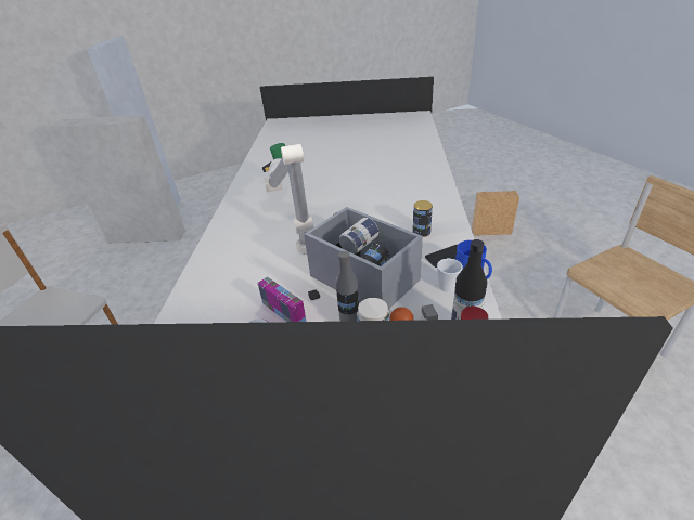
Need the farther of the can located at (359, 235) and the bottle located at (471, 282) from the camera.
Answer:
can
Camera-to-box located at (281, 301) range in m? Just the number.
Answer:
1.19
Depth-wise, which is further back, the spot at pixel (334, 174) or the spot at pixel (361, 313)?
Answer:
spot at pixel (334, 174)
